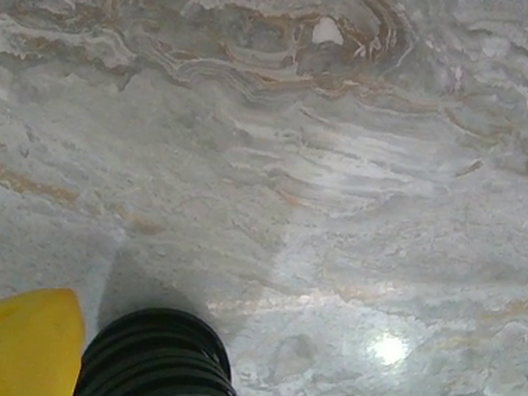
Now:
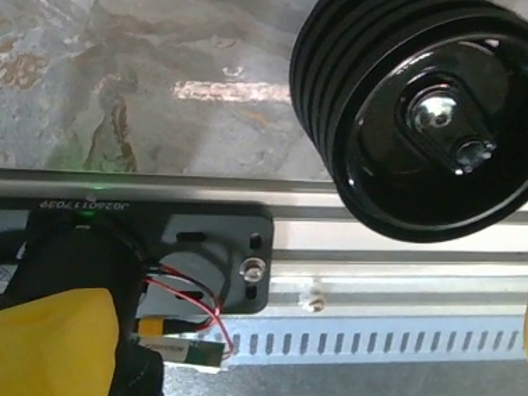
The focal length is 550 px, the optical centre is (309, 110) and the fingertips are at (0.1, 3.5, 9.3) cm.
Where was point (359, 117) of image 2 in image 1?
out of view
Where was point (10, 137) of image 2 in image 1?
out of view
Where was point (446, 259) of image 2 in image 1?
out of view
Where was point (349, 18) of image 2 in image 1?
[97, 381]
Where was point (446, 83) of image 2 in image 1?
out of view
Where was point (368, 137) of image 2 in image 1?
out of view
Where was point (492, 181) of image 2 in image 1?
out of view
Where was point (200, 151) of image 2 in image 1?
out of view
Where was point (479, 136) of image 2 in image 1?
out of view
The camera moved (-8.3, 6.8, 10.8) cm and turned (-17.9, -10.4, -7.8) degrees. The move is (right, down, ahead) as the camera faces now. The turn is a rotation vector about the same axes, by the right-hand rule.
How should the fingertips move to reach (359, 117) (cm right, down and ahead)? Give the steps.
In image 1: out of view, so can't triangulate
Depth ≈ 18.1 cm
Right of the camera = (x - centre x) × depth / focal length = (359 - 309) × 18.1 / 550 = 1.6 cm
Down from the camera = (y - centre y) × depth / focal length = (117 - 110) × 18.1 / 550 = 0.2 cm
From the fingertips = (right, down, depth) - fingertips = (1.6, 0.2, 18.1) - (0.1, 3.5, 9.3) = (1.5, -3.3, 8.8) cm
Would the fingertips close on that exact spot? no
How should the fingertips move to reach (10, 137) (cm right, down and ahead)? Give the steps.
In image 1: out of view, so can't triangulate
Depth ≈ 27.3 cm
Right of the camera ≈ -15.0 cm
Down from the camera ≈ 1.4 cm
From the fingertips = (right, down, depth) - fingertips = (-15.0, 1.4, 27.3) - (0.1, 3.5, 9.3) = (-15.1, -2.1, 18.0) cm
Would the fingertips close on that exact spot? no
